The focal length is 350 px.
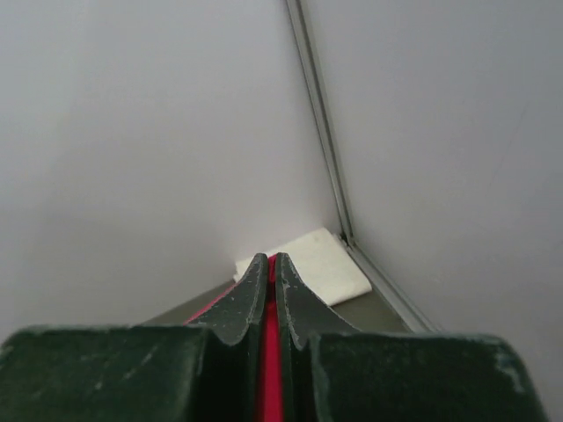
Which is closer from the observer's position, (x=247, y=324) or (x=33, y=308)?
(x=247, y=324)

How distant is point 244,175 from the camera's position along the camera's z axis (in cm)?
74.6

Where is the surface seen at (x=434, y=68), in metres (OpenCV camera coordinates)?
(0.165, -0.158, 0.370)

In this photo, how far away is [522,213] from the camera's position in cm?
33.9

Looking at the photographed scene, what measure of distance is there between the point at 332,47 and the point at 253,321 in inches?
22.70

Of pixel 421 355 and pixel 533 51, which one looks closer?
pixel 421 355

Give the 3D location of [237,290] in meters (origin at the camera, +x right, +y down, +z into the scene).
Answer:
(-0.013, 0.022, 0.100)

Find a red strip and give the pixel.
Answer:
(272, 352)

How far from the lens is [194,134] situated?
66.4 cm

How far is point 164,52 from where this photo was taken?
575 mm

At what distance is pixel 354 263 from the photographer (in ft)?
2.504

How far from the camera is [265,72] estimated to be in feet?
2.125

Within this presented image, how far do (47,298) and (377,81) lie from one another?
78.3 centimetres

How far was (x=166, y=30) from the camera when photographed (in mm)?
560

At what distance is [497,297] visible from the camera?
440mm

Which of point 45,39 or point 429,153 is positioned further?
point 45,39

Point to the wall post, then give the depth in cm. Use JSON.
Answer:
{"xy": [318, 105], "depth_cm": 69.3}

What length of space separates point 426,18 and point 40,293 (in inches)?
33.27

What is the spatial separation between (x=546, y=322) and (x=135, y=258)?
72.7 cm
